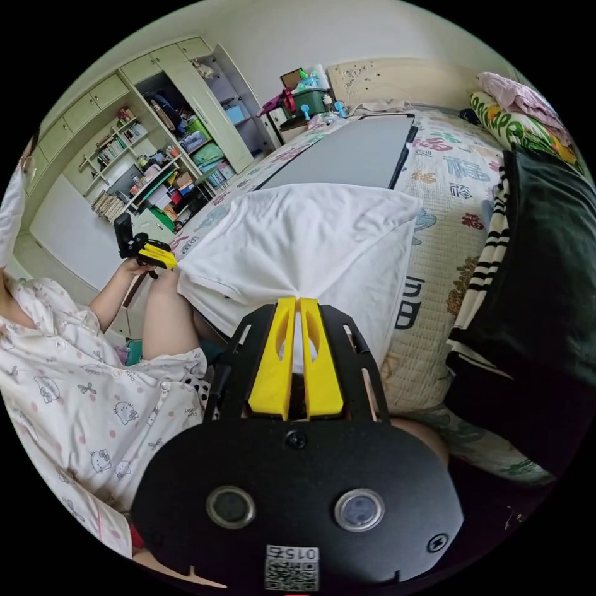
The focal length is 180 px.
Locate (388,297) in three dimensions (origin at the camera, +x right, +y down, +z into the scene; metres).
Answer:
(0.267, -0.004, 0.487)

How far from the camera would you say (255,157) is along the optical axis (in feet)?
14.361

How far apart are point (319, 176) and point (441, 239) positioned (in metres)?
0.791

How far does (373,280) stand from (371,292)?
0.044m

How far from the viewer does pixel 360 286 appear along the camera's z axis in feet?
1.758

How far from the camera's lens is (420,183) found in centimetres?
64.6

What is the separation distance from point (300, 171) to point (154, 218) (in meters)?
4.153

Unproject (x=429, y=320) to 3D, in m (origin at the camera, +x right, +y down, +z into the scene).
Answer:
(0.360, 0.059, 0.408)

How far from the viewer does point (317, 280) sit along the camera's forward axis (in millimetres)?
559

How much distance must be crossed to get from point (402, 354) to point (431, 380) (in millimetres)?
105

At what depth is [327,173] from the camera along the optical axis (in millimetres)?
938

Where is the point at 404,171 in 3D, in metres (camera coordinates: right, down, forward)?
(0.569, -0.682, 0.724)

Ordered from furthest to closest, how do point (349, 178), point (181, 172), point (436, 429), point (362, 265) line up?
point (181, 172), point (349, 178), point (362, 265), point (436, 429)

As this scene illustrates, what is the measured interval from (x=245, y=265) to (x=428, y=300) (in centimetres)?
63.3

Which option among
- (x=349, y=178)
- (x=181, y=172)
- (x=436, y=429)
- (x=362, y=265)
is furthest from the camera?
(x=181, y=172)

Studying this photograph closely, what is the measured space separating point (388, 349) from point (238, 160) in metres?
5.591

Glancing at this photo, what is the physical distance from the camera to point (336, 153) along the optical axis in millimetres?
1083

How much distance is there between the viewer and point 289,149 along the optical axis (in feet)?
5.633

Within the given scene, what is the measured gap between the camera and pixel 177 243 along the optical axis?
141.6cm

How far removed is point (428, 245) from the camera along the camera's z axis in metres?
0.501

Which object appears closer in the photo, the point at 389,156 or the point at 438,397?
the point at 438,397

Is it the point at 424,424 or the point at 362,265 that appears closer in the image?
the point at 424,424

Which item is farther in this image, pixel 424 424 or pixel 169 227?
pixel 169 227
